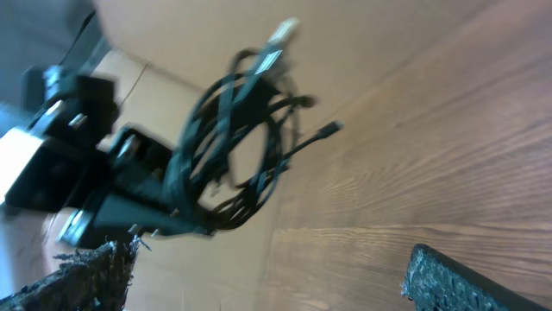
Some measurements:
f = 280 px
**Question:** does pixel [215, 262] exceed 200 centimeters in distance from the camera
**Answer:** no

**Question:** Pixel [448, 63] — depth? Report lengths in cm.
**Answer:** 50.7

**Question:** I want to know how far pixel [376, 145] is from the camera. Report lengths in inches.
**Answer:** 24.8

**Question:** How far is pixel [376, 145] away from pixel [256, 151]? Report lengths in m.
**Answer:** 0.569

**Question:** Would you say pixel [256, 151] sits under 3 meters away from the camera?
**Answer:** yes

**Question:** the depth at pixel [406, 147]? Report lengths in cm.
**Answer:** 53.4

